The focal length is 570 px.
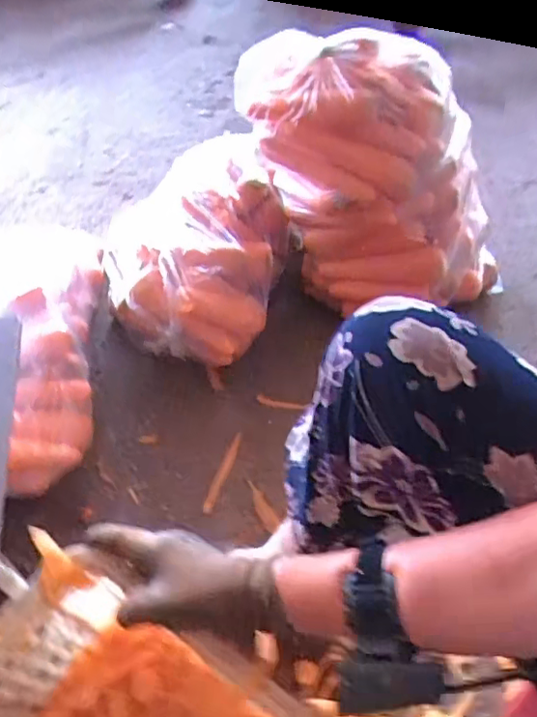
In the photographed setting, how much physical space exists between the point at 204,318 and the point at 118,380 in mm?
180

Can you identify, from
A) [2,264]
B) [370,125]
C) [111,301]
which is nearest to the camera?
[370,125]

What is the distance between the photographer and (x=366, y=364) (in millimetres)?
426

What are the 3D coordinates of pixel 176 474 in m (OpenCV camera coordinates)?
(-0.141, 0.178, 0.877)

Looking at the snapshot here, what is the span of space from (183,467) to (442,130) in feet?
2.030

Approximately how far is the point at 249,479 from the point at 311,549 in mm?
299

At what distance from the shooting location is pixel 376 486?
0.457m

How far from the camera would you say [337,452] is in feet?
1.567

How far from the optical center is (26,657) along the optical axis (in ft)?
1.665

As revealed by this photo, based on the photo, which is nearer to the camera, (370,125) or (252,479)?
(370,125)

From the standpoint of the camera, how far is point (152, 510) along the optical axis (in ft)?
2.776

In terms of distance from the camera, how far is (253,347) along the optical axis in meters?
0.954

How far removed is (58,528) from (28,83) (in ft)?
4.184

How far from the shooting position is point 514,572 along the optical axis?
35.5cm

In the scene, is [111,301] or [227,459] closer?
[227,459]

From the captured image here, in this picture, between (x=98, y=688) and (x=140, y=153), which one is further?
(x=140, y=153)

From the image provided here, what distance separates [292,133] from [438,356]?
51.8 centimetres

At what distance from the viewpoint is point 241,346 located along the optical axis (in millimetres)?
941

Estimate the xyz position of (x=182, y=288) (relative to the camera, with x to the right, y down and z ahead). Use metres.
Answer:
(-0.127, -0.103, 0.848)

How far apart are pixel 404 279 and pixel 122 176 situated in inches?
29.92

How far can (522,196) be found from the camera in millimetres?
1154

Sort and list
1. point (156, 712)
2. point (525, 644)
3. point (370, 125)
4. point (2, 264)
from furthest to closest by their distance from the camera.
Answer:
point (2, 264)
point (370, 125)
point (156, 712)
point (525, 644)

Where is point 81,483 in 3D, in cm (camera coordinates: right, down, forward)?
(-27.2, 18.2, 83.8)
